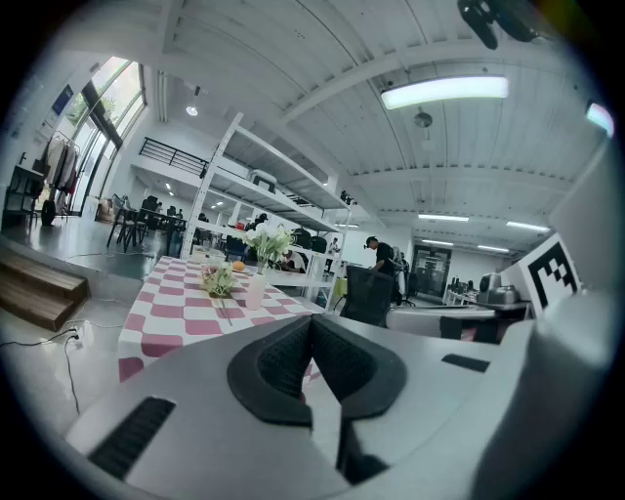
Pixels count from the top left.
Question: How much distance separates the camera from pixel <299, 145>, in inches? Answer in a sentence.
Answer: In camera coordinates, pixel <299, 145> has a depth of 83.1 inches.

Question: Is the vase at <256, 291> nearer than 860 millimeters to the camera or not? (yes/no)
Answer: yes

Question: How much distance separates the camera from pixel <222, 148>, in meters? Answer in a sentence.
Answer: Relative to the camera, pixel <222, 148> sits at a depth of 0.913 meters.

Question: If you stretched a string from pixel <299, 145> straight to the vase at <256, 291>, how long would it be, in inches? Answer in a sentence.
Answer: Pixel <299, 145> and the vase at <256, 291> are 95.2 inches apart.

